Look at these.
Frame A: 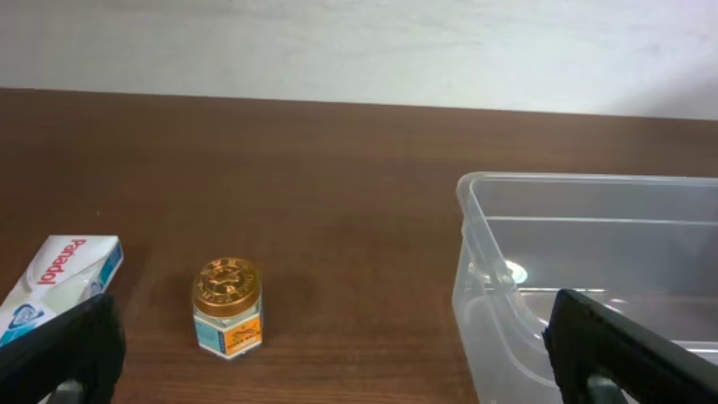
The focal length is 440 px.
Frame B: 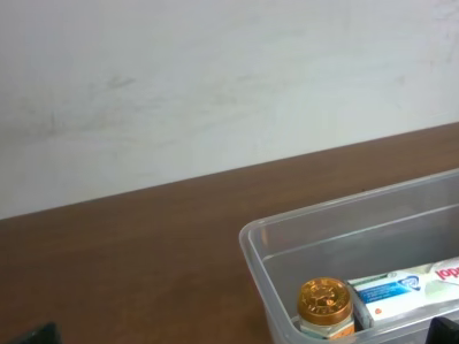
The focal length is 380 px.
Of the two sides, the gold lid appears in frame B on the right.
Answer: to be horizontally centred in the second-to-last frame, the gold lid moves right.
